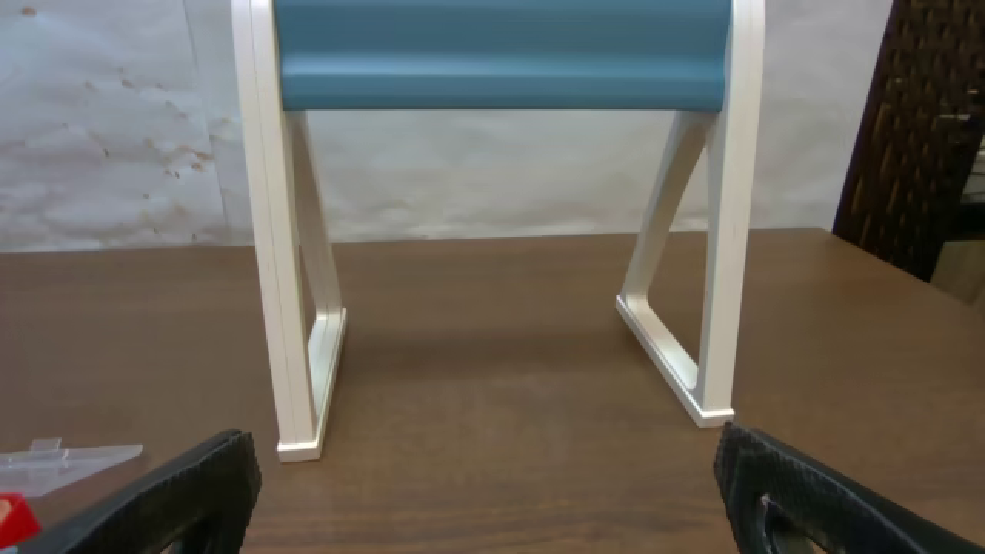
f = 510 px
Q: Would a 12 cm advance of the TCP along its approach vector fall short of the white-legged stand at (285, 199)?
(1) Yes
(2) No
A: (1) Yes
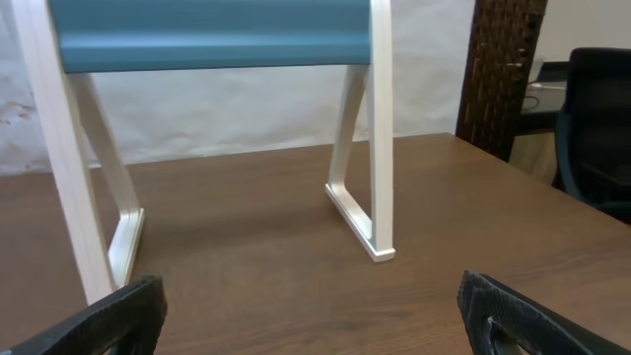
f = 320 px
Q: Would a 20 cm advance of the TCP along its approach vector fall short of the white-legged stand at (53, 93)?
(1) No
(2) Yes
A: (1) No
